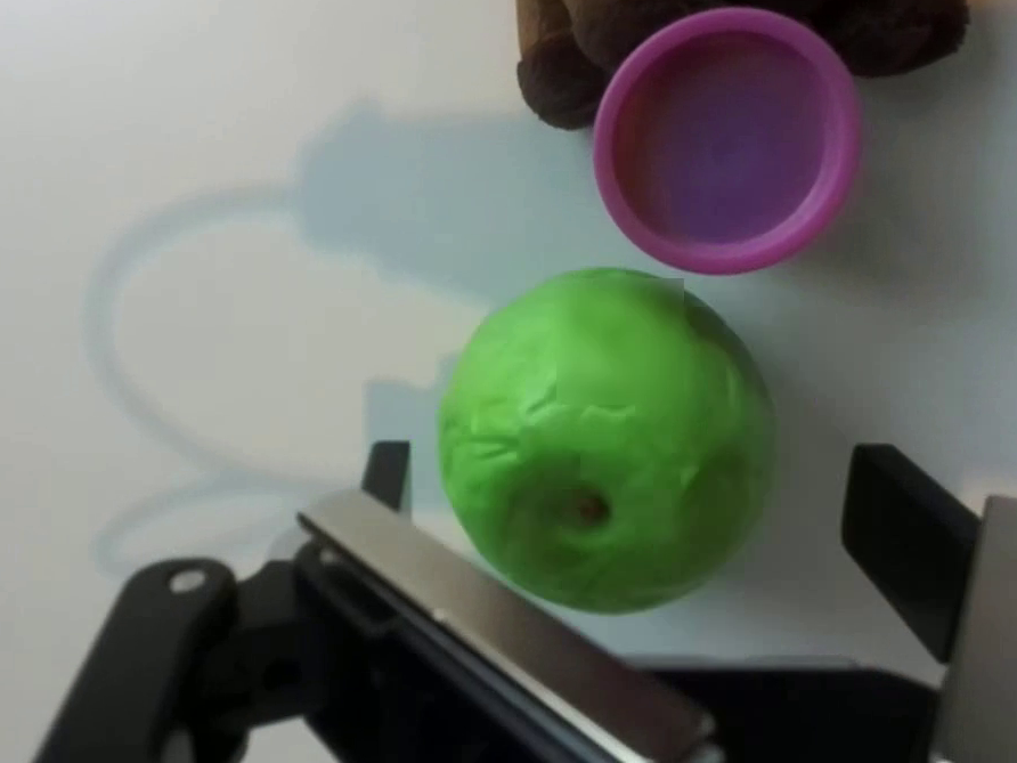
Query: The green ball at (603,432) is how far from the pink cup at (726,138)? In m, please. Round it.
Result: 0.06 metres.
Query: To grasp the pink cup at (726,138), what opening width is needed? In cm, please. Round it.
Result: 5 centimetres.
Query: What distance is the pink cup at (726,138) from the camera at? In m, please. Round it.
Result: 0.16 metres.
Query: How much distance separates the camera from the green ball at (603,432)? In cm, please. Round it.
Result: 15 centimetres.
